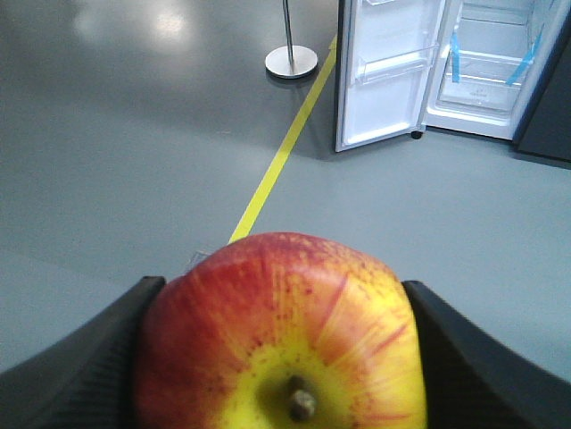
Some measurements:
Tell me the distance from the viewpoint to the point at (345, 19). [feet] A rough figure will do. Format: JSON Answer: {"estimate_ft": 4}
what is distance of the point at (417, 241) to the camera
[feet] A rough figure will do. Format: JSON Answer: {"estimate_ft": 5}
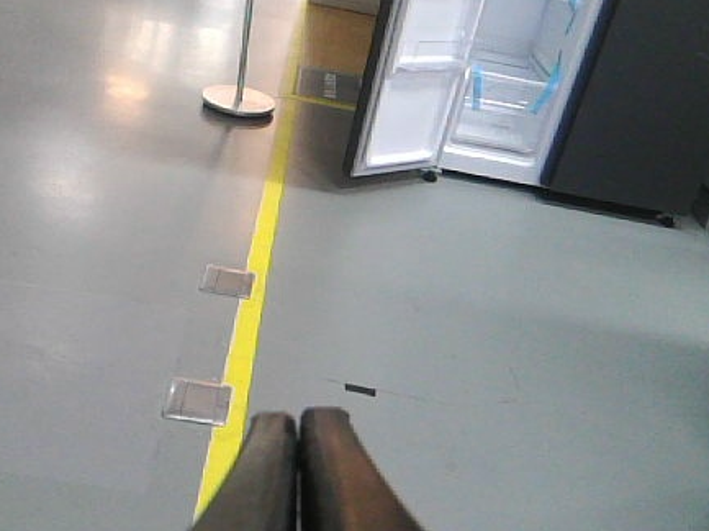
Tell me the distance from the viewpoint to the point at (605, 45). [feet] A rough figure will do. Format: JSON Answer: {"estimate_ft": 8}
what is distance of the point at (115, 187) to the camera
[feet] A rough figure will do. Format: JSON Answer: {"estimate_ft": 7}
